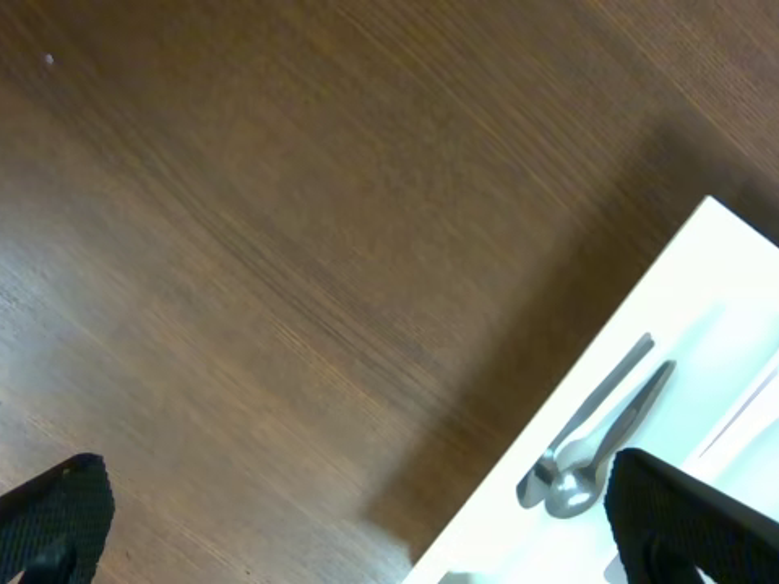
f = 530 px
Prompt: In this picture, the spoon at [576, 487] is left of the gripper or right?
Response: Right, no doubt.

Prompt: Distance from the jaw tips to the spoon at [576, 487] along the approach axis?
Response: The spoon at [576, 487] is 7.5 inches ahead.

